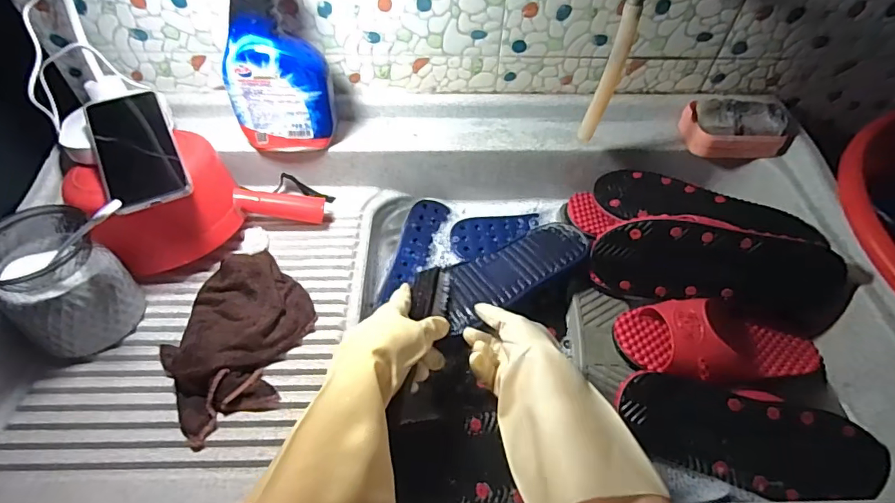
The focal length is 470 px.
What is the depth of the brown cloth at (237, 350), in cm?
50.0
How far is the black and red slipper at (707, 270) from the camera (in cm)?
56.6
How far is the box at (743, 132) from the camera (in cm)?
64.1
